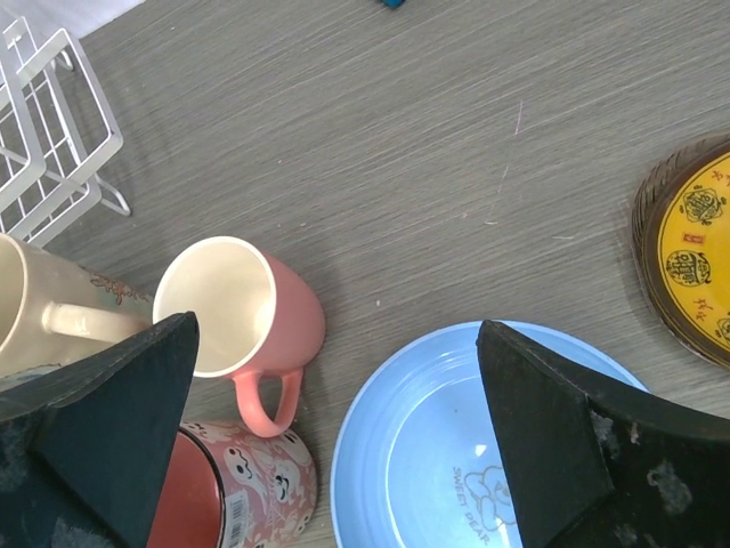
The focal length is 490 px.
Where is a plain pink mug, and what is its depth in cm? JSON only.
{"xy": [251, 301], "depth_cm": 36.4}
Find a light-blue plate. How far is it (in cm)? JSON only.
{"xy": [420, 490], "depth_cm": 30.6}
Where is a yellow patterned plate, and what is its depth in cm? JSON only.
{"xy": [729, 216], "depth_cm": 28.4}
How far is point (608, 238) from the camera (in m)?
0.311
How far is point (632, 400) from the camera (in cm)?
8.6
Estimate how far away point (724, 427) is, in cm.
7.2
